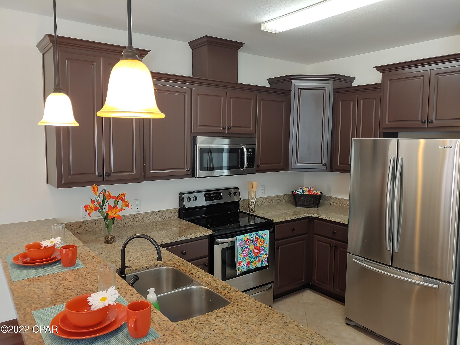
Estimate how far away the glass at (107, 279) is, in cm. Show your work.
Edge pixels: (106, 263), (106, 289)
Actual size ≈ 11.0 cm
Size in pixels = 289 − 263 = 26 px
Focal length ≈ 330 px
Distance = focal length × actual size ÷ size in pixels = 330 × 11.0 ÷ 26 = 139.6 cm
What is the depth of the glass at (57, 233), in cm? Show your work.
Edge pixels: (58, 223), (58, 248)
Actual size ≈ 15.4 cm
Size in pixels = 248 − 223 = 25 px
Distance = focal length × actual size ÷ size in pixels = 330 × 15.4 ÷ 25 = 203.3 cm
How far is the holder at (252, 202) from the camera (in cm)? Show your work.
Edge pixels: (252, 195), (251, 212)
Actual size ≈ 19.8 cm
Size in pixels = √((252 − 251)² + (212 − 195)²) = 17 px
Distance = focal length × actual size ÷ size in pixels = 330 × 19.8 ÷ 17 = 384.4 cm
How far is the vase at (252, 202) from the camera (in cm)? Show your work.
Edge pixels: (252, 194), (251, 212)
Actual size ≈ 20.0 cm
Size in pixels = √((252 − 251)² + (212 − 194)²) = 18 px
Distance = focal length × actual size ÷ size in pixels = 330 × 20.0 ÷ 18 = 366.7 cm
